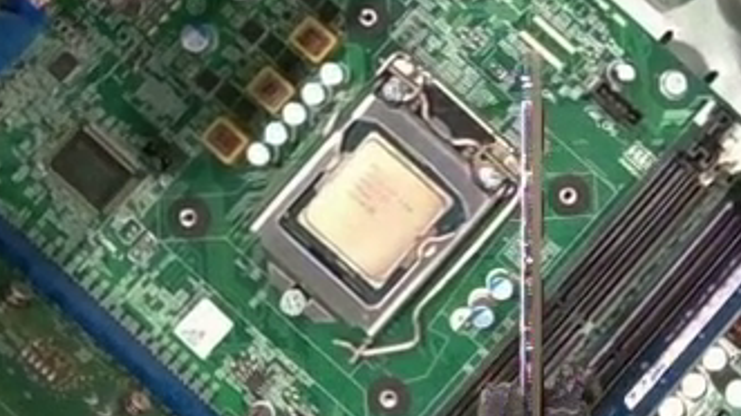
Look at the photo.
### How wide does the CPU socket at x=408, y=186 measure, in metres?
Approximately 0.067 metres.

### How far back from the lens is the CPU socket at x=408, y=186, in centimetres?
24.3 centimetres or so.

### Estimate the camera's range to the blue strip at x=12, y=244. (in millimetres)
Depth: 237 millimetres.

